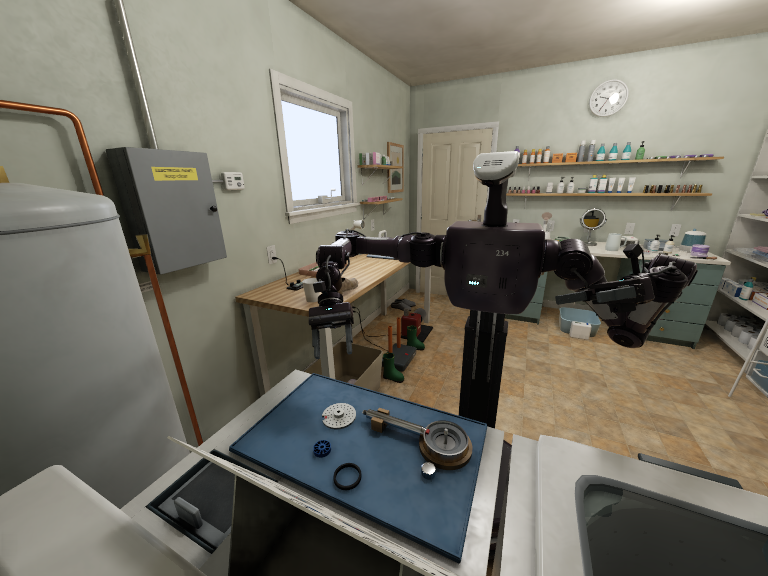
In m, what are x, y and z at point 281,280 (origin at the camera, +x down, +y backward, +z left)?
(-0.049, -2.009, 0.674)

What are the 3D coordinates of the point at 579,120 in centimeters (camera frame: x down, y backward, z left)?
(-166.4, -303.5, -194.2)

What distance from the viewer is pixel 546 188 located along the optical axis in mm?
3331

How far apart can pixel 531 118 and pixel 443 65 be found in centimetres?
106.7

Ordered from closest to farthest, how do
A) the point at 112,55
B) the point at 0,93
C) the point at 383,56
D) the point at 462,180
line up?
the point at 0,93, the point at 112,55, the point at 383,56, the point at 462,180

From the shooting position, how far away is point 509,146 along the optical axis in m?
3.36

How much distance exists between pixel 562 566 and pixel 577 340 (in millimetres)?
2920

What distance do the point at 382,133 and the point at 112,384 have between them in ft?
10.03

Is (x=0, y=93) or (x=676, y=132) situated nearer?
(x=0, y=93)

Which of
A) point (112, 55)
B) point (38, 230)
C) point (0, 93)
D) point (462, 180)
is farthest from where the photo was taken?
point (462, 180)

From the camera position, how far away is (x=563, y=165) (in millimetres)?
3203

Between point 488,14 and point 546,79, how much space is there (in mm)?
1381

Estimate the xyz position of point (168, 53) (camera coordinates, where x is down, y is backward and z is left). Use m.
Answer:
(-0.998, -1.300, 0.917)

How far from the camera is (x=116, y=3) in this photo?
3.599ft

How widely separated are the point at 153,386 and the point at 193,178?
892mm

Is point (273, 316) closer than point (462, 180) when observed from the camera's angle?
Yes

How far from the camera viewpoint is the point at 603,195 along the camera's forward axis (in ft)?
9.90

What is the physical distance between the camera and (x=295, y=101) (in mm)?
2071

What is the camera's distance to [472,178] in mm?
3524

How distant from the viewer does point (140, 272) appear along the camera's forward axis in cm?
130.8

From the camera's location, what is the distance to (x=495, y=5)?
194.0 centimetres

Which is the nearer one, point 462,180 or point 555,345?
point 555,345

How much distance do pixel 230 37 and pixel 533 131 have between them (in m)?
2.92
